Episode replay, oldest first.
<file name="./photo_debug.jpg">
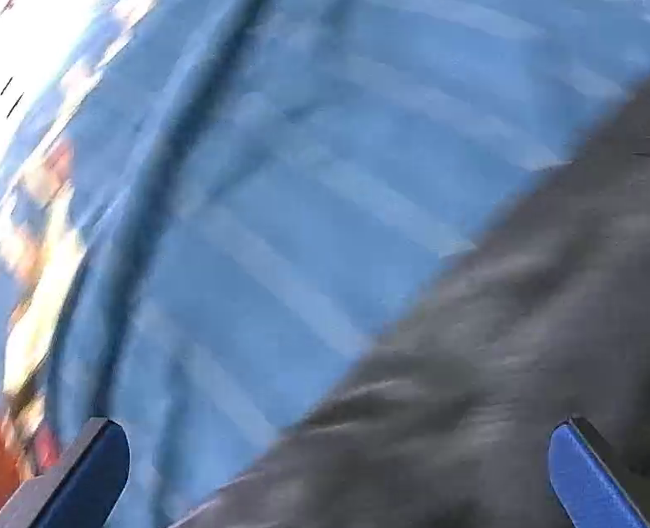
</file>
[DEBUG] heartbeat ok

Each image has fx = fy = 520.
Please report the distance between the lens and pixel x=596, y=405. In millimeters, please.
Roughly 177 mm

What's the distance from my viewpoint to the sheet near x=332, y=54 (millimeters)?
Roughly 305 mm

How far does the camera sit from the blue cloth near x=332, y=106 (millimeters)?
Roughly 293 mm

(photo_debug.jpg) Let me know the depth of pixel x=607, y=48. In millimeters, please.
Roughly 230 mm

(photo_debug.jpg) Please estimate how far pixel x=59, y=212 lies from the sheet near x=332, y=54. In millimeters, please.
Roughly 230 mm

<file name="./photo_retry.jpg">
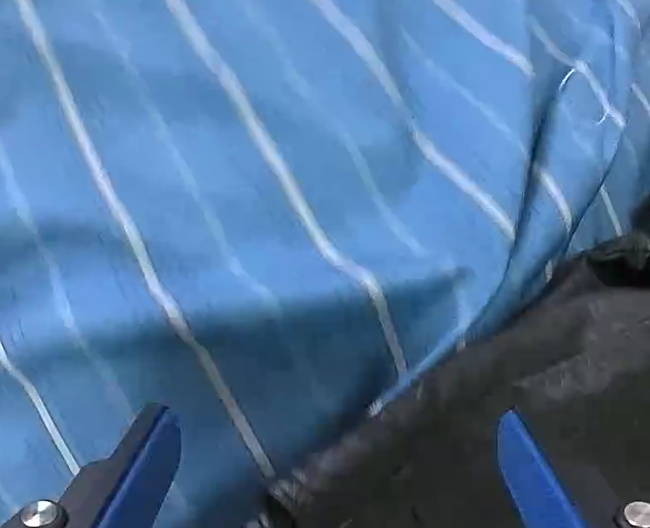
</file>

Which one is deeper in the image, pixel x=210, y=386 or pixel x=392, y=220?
Pixel x=392, y=220

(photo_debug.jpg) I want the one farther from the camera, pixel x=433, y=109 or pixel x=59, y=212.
Pixel x=59, y=212

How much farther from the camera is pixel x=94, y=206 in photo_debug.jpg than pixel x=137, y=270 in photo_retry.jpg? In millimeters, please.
162 mm

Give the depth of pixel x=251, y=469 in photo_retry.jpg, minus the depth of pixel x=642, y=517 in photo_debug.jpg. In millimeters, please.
107 mm

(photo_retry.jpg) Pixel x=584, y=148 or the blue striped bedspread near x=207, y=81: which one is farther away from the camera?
Pixel x=584, y=148

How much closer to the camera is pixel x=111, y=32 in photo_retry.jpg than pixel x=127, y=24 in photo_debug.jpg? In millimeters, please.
209 mm

